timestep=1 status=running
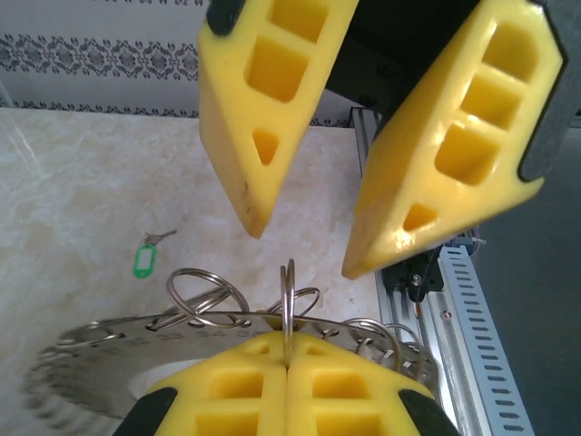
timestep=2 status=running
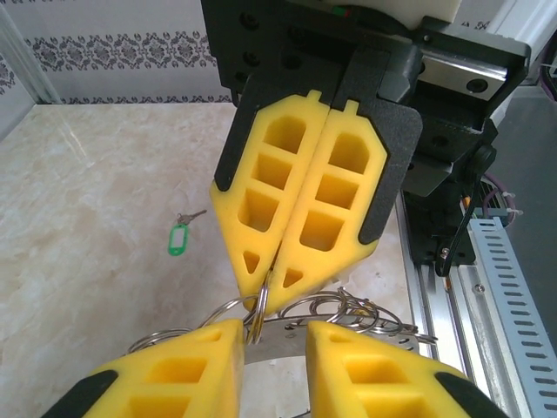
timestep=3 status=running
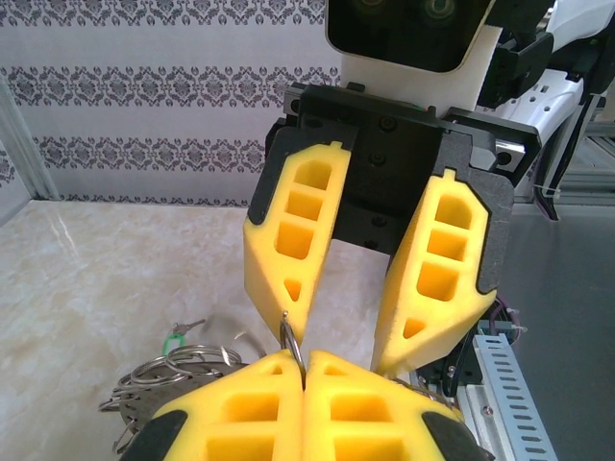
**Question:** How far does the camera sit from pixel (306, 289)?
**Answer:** 4.1 in.

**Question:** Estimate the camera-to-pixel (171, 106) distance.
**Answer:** 27.2 in.

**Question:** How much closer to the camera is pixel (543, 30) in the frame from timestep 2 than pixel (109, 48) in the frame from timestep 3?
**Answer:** 13.0 in.

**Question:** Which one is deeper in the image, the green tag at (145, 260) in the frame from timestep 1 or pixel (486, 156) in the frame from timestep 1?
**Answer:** The green tag at (145, 260) in the frame from timestep 1.

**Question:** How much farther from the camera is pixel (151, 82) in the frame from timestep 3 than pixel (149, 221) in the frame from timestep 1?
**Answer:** 7.0 in.

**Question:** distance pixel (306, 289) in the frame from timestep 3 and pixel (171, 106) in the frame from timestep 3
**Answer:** 26.8 in.

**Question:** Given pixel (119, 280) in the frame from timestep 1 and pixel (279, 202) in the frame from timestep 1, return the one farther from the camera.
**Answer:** Pixel (279, 202) in the frame from timestep 1.

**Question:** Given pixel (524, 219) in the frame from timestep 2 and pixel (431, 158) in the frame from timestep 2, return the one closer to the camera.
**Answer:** Pixel (431, 158) in the frame from timestep 2.

